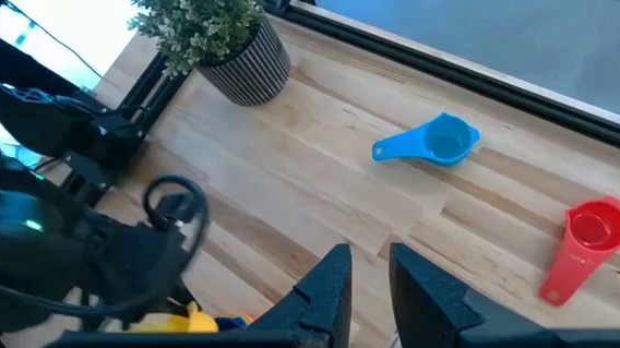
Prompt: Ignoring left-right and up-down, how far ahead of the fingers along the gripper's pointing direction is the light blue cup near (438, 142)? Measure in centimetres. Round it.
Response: Looks like 38 cm.

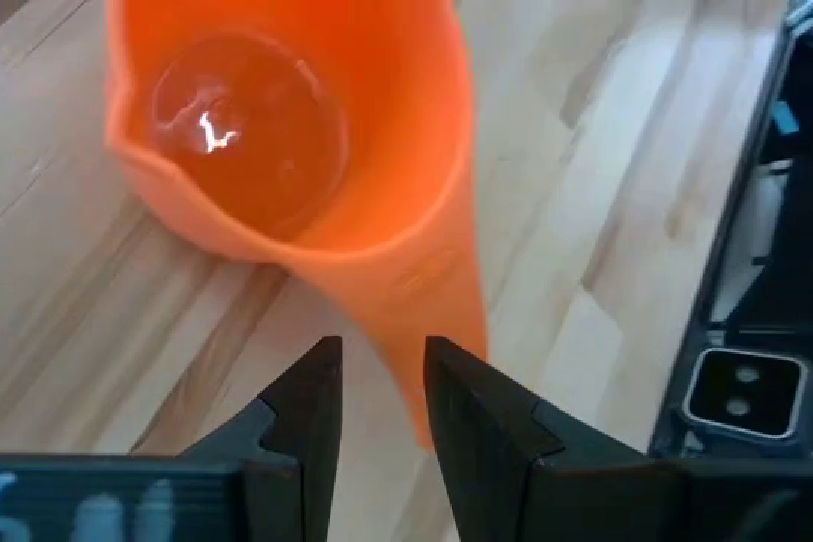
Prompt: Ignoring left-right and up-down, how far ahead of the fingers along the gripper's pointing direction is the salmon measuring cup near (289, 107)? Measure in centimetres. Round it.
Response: Looks like 6 cm.

